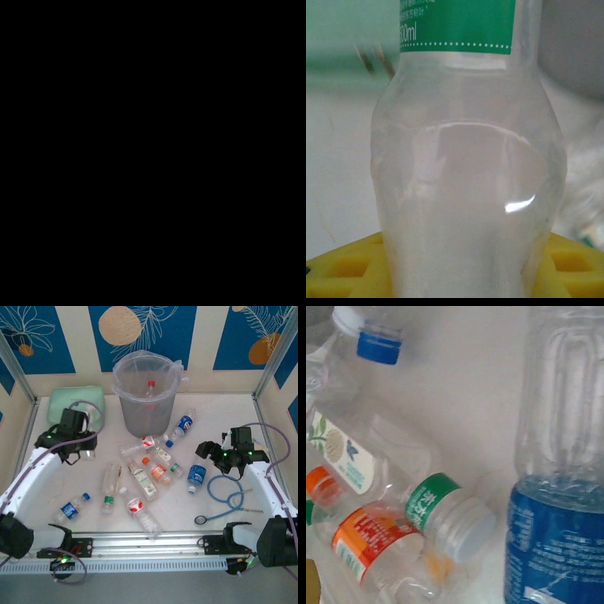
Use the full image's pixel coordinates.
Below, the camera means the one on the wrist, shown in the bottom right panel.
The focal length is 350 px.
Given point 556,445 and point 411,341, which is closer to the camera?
point 556,445

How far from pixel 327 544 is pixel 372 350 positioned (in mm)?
147

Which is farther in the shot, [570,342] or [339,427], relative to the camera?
[339,427]

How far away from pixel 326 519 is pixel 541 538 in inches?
7.07

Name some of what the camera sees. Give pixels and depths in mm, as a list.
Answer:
- blue-labelled bottle [573,505]: 150 mm

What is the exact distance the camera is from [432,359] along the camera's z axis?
10.37 inches

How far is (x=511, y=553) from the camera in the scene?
0.172 metres

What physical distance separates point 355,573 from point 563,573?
6.01 inches

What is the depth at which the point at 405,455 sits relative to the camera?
28.8 centimetres

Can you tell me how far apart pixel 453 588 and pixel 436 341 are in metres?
0.187

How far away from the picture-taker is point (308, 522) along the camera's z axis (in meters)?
0.324

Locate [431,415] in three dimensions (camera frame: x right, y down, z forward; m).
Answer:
(-0.018, -0.030, 0.269)

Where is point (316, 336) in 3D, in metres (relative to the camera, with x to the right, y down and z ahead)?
(-0.106, -0.091, 0.272)

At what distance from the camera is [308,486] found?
302mm

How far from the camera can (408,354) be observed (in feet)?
0.914

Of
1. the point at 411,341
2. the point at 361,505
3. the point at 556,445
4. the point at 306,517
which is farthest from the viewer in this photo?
the point at 306,517

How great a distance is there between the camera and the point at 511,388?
8.86 inches

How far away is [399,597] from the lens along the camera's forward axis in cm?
23.4
